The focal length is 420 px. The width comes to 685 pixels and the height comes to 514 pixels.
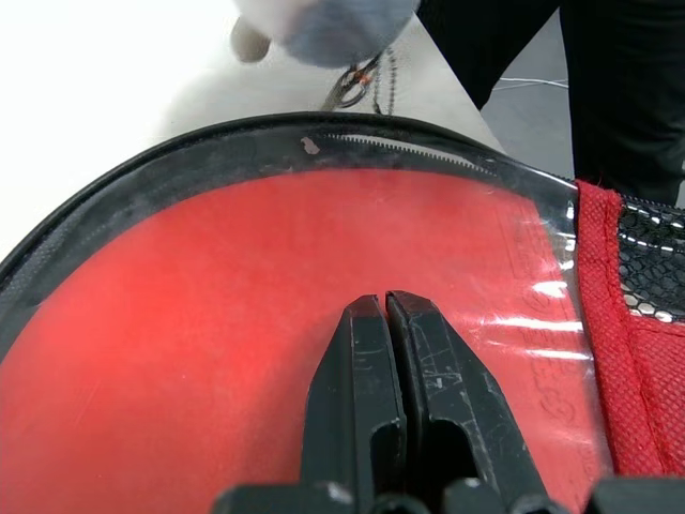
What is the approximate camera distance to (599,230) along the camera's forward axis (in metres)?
0.13

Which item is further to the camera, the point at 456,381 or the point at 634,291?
the point at 634,291

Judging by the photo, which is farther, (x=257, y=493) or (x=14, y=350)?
(x=14, y=350)

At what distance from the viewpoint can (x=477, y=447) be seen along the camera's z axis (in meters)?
0.06

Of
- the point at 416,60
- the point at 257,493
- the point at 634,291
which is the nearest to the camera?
the point at 257,493

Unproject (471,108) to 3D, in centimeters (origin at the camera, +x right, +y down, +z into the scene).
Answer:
(5.7, -6.6, 18.5)

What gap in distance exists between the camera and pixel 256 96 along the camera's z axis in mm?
188

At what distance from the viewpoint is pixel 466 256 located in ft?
0.40

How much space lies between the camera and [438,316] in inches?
3.12

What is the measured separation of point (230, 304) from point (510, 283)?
0.253 feet

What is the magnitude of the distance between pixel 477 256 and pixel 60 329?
0.11 m

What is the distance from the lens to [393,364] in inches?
2.72

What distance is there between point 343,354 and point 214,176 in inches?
3.28

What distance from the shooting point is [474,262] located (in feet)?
0.40

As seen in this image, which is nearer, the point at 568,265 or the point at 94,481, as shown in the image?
the point at 94,481

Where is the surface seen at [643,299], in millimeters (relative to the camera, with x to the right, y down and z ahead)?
(92, 12, 126)

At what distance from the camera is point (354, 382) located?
0.07 m

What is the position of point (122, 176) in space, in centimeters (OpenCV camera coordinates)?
(-6.5, -2.5, 12.4)

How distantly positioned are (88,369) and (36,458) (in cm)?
2.0

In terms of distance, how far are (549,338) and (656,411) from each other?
2.9 centimetres

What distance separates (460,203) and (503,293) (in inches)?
1.25

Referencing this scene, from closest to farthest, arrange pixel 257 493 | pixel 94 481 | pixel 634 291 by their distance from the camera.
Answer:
pixel 257 493 < pixel 94 481 < pixel 634 291

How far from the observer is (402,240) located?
4.83 inches
